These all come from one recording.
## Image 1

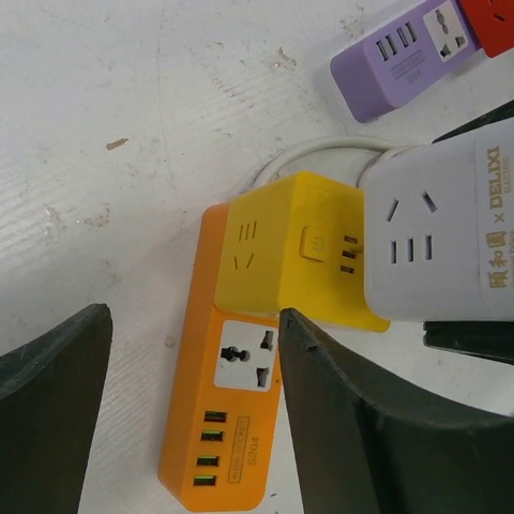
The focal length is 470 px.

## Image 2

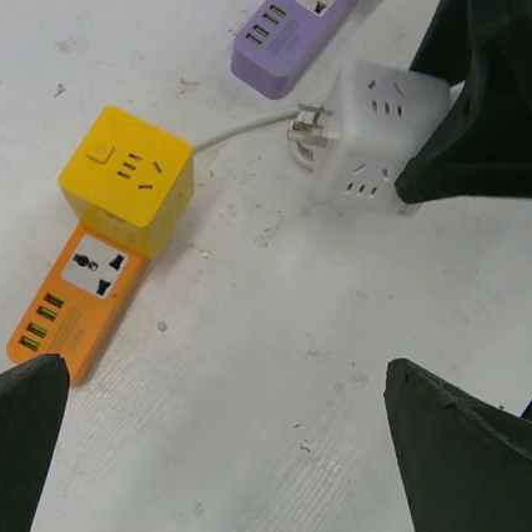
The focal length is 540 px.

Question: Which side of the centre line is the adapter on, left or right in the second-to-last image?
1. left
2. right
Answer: 2. right

